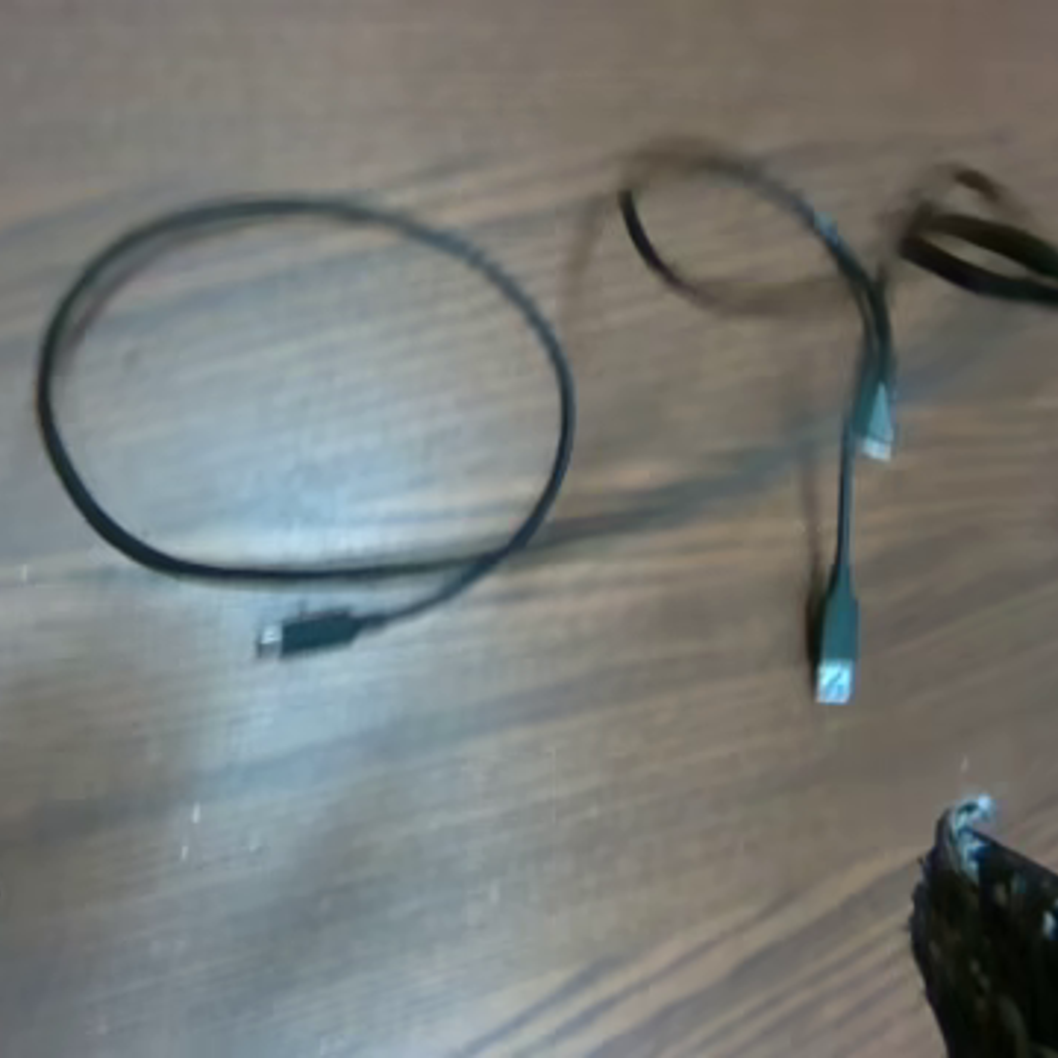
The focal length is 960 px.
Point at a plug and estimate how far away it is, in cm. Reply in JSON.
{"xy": [327, 630], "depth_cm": 30.7}
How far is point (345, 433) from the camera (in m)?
0.320
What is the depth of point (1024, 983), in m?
0.079
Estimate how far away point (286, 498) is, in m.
0.310
